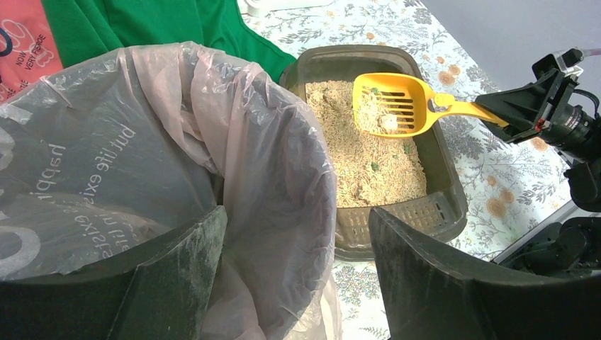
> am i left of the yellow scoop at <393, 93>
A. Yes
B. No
A. Yes
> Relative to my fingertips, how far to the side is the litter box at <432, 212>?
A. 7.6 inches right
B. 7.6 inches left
A. 7.6 inches right
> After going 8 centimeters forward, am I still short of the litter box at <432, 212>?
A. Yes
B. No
A. Yes
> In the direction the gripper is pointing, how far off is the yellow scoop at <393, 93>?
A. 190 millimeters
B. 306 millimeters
B. 306 millimeters
